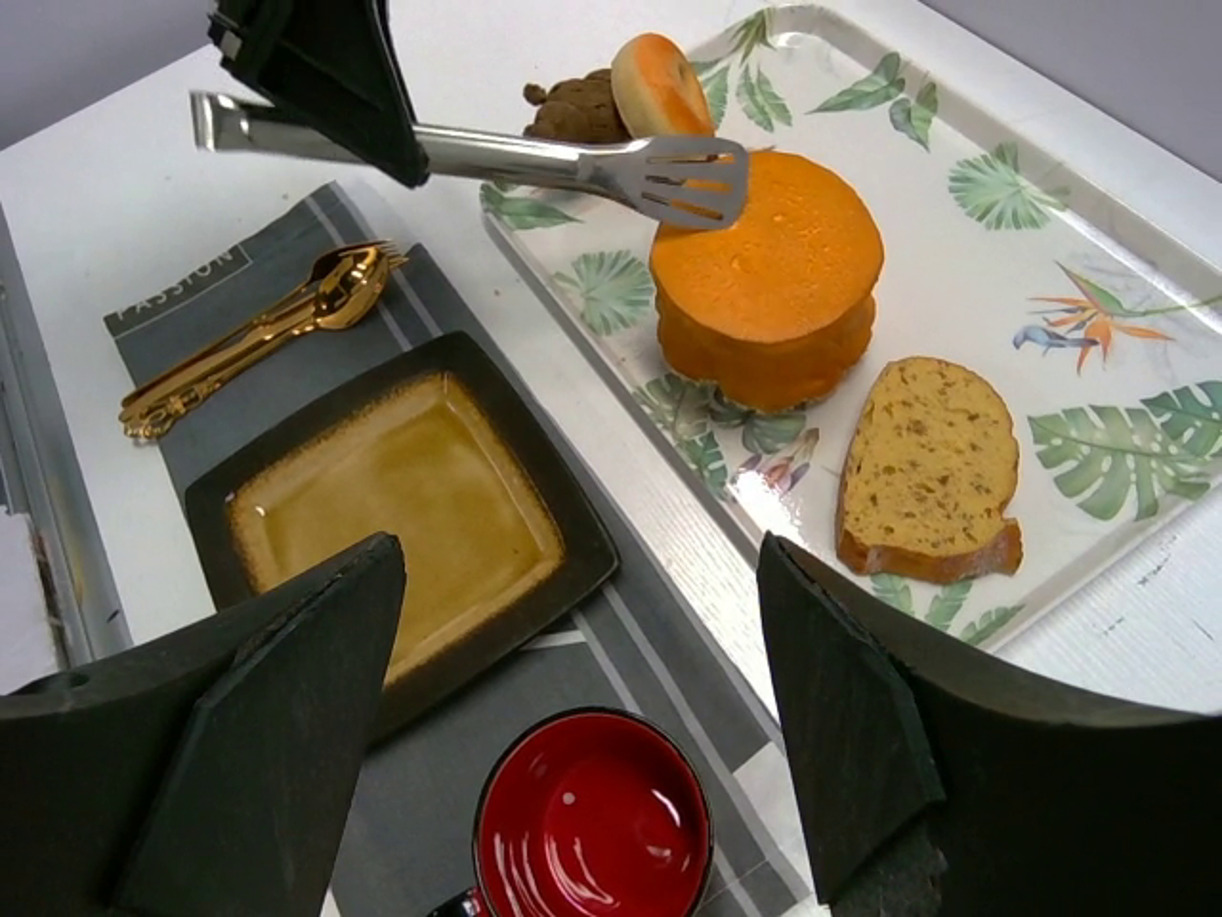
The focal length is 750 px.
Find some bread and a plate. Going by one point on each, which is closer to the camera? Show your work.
Bread: at (930, 467), depth ≈ 37.1 cm
Plate: at (426, 449), depth ≈ 44.3 cm
Compare the depths: 37.1 < 44.3
Answer: bread
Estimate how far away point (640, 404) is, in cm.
42.8
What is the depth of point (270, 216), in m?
0.571
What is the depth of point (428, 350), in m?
0.458
